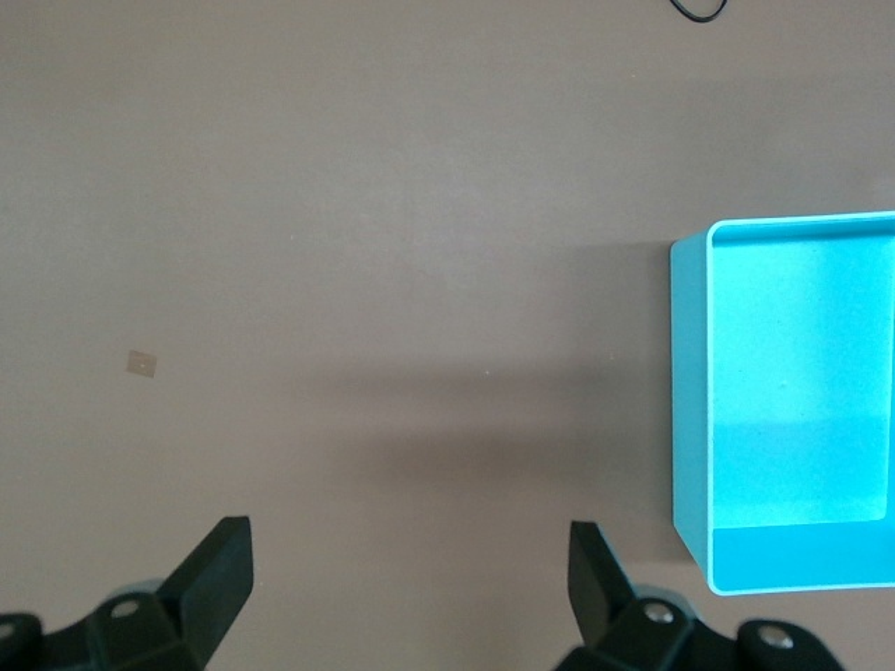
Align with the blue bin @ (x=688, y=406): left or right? right
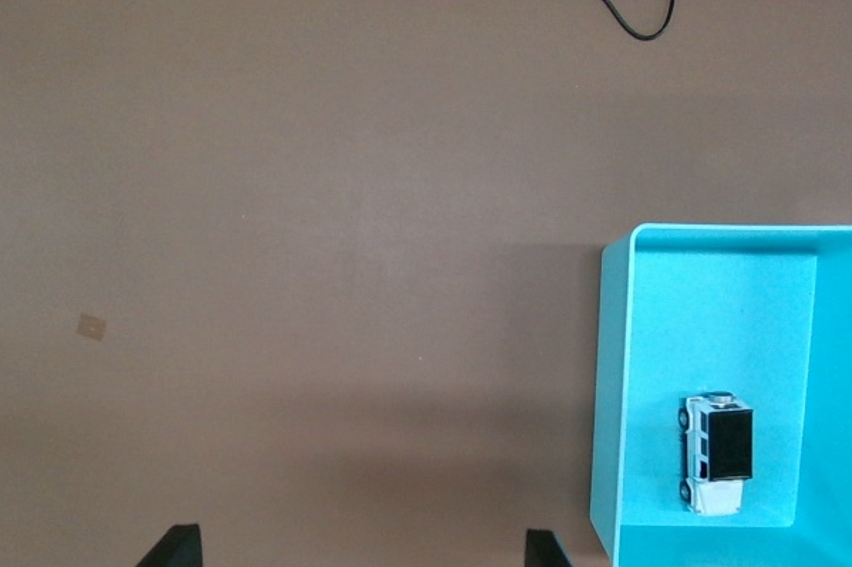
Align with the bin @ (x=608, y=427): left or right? right
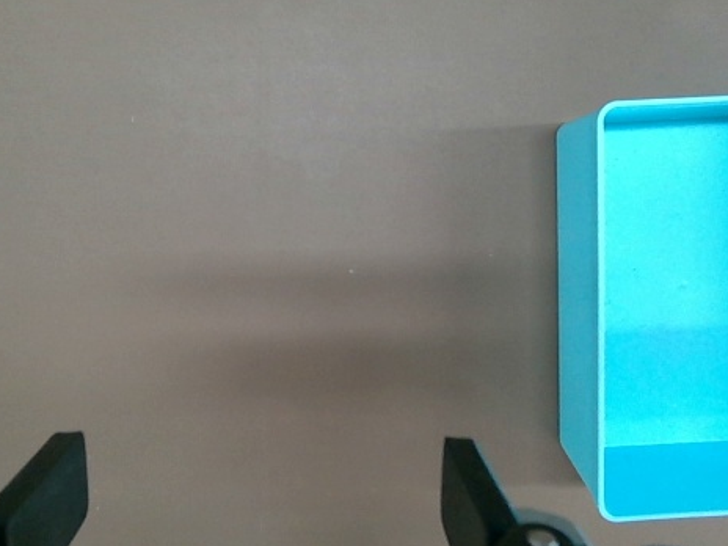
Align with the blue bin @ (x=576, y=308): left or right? right
